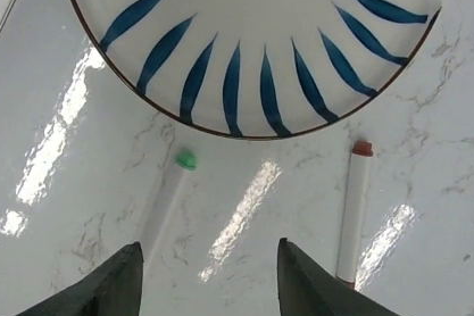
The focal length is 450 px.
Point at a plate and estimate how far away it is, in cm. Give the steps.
Pixel: (250, 28)
Endpoints: (85, 29), (429, 29)
Size in the image = 429 - 85 = 344 px
Physical size ≈ 18.2 cm
Depth = focal length × physical size / size in the image = 450 × 18.2 / 344 = 23.8 cm
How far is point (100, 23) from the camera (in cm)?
21.8
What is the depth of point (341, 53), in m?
0.249
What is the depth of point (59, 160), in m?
0.247
